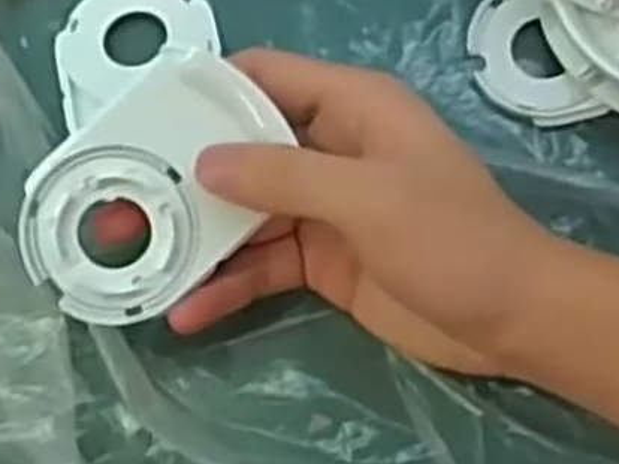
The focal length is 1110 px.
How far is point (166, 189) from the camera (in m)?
0.32
